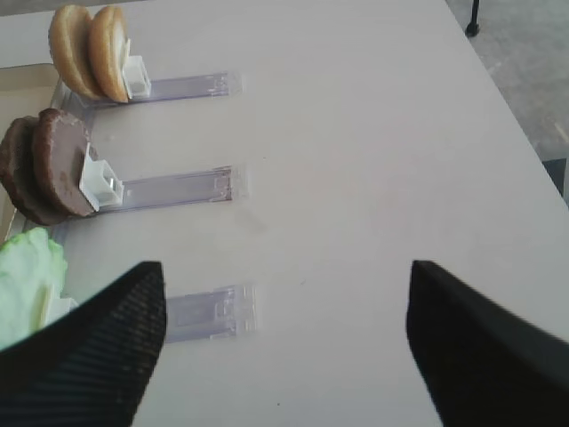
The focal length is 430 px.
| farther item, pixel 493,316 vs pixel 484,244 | pixel 484,244 |
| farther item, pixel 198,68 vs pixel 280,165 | pixel 198,68 |
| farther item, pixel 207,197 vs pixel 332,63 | pixel 332,63 |
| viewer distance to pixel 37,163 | 321 millimeters |
